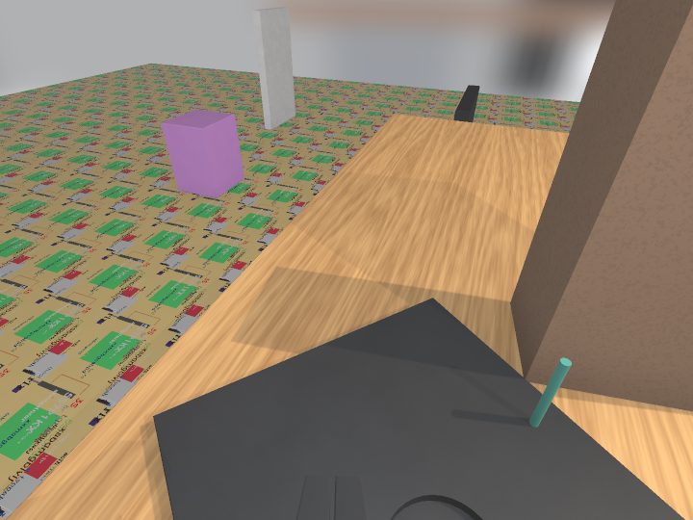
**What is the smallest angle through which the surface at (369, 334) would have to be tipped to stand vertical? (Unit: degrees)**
90 degrees.

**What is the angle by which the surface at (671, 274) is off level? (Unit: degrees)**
90 degrees.

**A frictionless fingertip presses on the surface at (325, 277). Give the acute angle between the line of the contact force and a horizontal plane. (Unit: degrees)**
90 degrees.

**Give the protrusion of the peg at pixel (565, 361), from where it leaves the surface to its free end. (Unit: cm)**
5.0 cm.

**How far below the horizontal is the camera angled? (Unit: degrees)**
36 degrees.

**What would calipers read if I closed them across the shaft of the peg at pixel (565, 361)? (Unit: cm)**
0.5 cm.

